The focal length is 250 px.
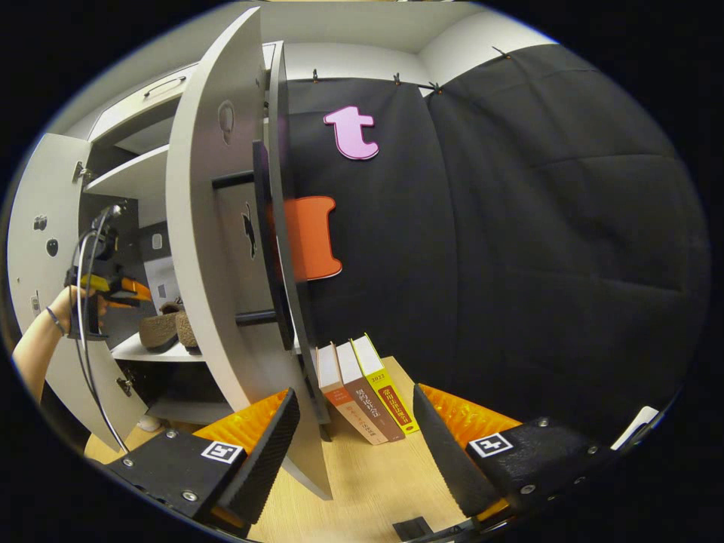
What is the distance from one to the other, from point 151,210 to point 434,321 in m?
1.138

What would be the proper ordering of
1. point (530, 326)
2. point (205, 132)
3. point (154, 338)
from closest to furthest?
1. point (205, 132)
2. point (154, 338)
3. point (530, 326)

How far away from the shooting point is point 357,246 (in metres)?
0.845

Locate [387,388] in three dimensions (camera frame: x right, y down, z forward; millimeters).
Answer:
(51, 252, 406)

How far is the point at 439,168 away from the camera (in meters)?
0.857

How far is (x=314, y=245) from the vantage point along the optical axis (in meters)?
0.800

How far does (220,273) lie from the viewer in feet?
0.416

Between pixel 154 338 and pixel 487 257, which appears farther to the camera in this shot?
pixel 487 257

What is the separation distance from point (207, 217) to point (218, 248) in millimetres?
23

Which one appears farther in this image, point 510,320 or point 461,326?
point 461,326

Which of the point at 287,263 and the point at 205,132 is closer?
the point at 205,132

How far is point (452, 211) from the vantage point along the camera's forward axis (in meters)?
0.891

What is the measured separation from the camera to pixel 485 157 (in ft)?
2.375

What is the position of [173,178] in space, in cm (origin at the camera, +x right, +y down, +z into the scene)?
(-9.5, -5.6, 8.5)

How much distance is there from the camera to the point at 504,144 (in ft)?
2.096

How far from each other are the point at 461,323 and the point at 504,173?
70.2 cm

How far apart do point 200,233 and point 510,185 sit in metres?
0.895

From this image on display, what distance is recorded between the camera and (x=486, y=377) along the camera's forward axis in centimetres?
85.3

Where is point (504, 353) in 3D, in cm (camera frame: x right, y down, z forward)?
(57.3, 36.3, 78.6)

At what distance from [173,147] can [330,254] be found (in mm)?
740

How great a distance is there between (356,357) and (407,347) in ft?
1.764

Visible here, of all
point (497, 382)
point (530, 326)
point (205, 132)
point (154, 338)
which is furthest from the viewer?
point (497, 382)

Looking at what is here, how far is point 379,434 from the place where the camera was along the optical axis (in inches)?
17.04
